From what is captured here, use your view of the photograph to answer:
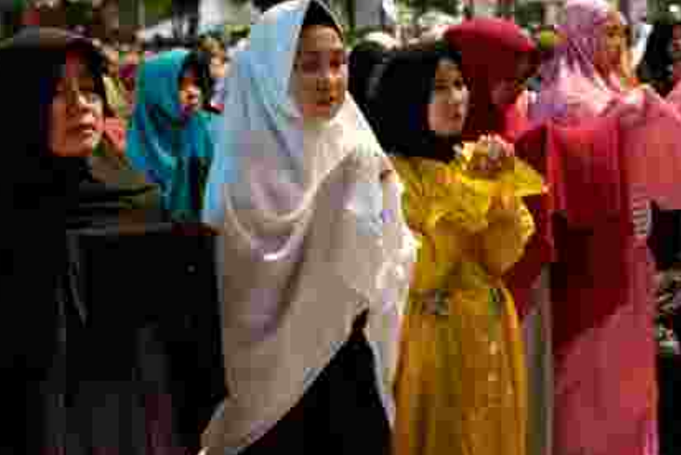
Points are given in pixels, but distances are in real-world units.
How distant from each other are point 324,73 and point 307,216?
1.17 ft

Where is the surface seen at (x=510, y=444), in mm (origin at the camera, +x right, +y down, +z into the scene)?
(489, 624, 3178)

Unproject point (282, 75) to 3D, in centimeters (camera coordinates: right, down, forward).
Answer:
(-14, -37, 262)

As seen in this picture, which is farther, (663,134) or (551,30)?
(551,30)

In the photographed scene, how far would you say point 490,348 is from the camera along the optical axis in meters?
3.10

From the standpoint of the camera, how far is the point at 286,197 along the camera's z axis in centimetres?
261

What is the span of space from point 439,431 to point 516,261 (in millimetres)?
686

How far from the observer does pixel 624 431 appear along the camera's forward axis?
4.28 metres

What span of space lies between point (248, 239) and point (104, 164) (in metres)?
0.39

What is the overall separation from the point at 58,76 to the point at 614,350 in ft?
8.91

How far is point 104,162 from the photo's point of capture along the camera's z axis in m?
2.41

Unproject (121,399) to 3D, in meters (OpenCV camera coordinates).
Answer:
(-0.48, 0.37, 2.36)

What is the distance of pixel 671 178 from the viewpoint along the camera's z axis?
4.06m

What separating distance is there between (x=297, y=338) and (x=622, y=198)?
6.29ft

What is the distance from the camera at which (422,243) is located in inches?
121

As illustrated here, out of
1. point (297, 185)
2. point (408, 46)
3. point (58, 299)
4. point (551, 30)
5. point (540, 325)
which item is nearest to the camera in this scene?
point (58, 299)

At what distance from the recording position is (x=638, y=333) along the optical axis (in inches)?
169

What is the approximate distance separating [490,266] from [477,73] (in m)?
0.69

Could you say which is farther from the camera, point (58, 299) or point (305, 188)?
point (305, 188)

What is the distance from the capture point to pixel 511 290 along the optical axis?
3658 mm

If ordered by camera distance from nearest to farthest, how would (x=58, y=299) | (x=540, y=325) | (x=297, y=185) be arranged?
(x=58, y=299) < (x=297, y=185) < (x=540, y=325)

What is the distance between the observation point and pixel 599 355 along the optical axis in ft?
13.9

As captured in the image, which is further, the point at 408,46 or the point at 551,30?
the point at 551,30
